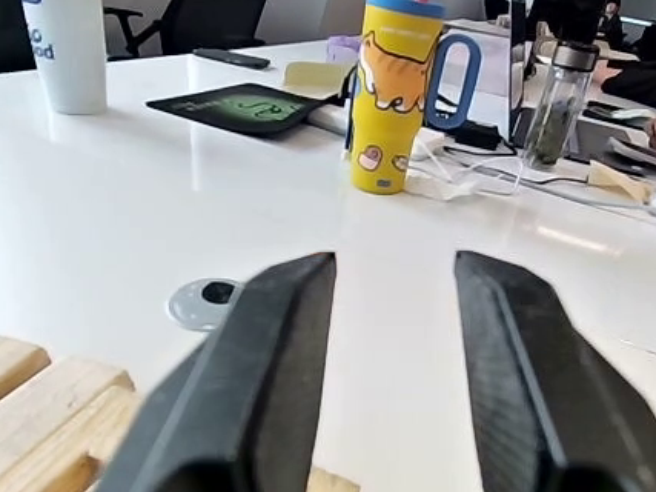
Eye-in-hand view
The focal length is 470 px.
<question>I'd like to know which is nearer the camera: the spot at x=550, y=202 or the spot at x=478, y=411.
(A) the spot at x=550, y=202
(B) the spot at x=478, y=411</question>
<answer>(B) the spot at x=478, y=411</answer>
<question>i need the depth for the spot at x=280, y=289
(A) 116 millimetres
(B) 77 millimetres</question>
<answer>(B) 77 millimetres</answer>
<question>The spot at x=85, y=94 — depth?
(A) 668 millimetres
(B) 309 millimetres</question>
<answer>(A) 668 millimetres</answer>
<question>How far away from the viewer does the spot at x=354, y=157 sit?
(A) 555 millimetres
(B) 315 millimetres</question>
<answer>(A) 555 millimetres</answer>
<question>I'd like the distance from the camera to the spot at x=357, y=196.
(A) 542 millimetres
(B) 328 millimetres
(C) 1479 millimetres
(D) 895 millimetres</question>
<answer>(A) 542 millimetres</answer>
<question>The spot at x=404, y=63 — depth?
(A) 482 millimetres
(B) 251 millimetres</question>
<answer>(A) 482 millimetres</answer>
